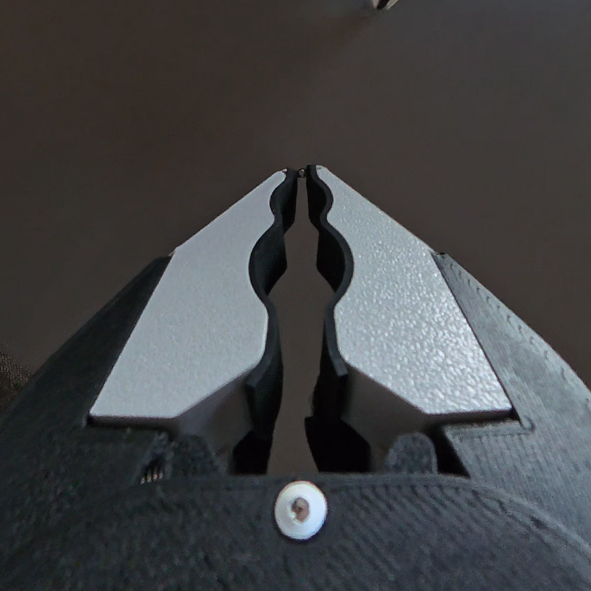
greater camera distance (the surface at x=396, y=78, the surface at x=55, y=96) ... The surface at x=396, y=78
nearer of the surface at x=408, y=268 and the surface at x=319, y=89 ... The surface at x=408, y=268
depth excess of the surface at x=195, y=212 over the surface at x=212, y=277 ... 102 millimetres
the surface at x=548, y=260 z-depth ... 261 millimetres
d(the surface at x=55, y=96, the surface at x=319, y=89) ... 115 millimetres
